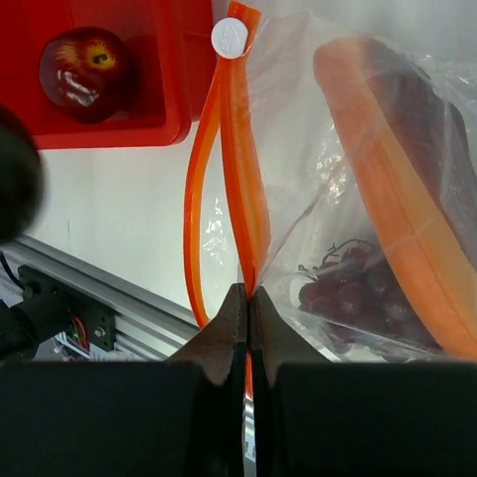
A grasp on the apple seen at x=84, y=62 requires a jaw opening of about 7.6 centimeters.
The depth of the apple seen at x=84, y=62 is 30.5 centimeters.
